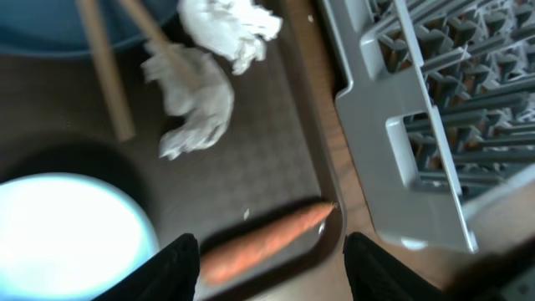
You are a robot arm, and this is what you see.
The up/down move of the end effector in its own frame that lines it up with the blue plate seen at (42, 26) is 6.8 cm up.
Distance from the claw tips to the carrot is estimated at 13.1 cm.
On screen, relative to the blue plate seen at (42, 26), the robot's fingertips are lower.
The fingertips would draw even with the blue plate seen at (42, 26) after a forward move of 15.0 cm.
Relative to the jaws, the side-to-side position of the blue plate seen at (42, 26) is 16.9 cm to the left.
